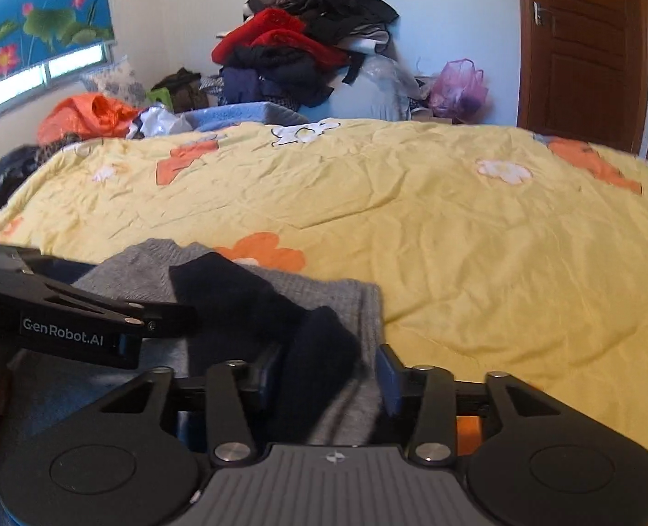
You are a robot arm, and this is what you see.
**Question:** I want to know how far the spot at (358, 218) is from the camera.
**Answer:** roughly 28.2 cm

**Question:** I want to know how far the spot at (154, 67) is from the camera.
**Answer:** roughly 216.5 cm

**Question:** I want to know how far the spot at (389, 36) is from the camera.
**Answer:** roughly 162.8 cm

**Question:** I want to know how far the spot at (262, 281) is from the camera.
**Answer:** roughly 19.4 cm

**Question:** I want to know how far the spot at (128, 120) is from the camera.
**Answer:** roughly 81.3 cm

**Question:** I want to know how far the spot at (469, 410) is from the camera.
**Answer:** roughly 8.1 cm

